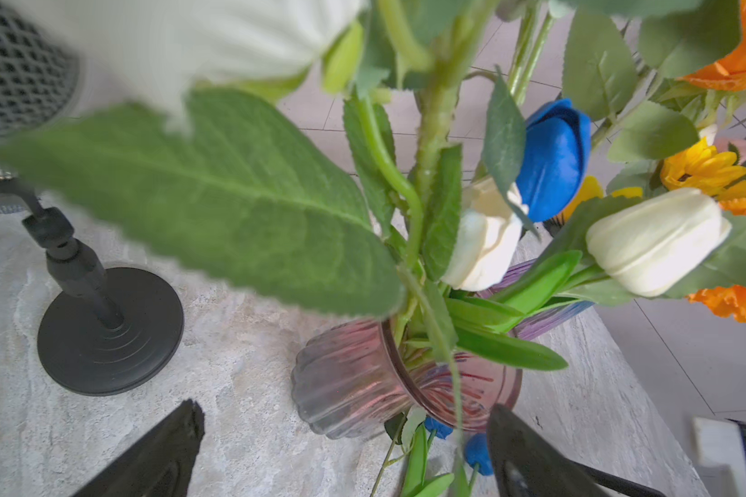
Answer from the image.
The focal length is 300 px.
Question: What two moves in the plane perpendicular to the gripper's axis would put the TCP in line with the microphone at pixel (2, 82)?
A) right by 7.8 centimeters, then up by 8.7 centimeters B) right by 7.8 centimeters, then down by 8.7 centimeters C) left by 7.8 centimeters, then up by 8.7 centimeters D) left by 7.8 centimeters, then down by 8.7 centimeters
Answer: C) left by 7.8 centimeters, then up by 8.7 centimeters

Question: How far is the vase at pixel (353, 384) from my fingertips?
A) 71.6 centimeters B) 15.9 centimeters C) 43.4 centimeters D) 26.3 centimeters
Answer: B) 15.9 centimeters

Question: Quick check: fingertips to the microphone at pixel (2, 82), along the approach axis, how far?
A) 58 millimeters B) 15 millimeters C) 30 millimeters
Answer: B) 15 millimeters

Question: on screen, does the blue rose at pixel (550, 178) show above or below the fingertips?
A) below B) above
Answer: B) above

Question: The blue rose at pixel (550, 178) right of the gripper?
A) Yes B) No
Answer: A) Yes

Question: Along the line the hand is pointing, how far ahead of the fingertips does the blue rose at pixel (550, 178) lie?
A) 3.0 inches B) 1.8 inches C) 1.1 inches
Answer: B) 1.8 inches

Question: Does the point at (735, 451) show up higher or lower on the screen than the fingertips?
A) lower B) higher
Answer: A) lower

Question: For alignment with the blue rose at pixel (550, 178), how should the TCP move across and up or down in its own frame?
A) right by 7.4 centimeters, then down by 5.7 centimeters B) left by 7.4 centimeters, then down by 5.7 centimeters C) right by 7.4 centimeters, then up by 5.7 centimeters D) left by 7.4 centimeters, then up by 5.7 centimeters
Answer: C) right by 7.4 centimeters, then up by 5.7 centimeters

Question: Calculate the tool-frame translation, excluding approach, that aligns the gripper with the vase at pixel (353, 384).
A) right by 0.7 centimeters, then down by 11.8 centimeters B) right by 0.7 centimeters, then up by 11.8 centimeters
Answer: A) right by 0.7 centimeters, then down by 11.8 centimeters

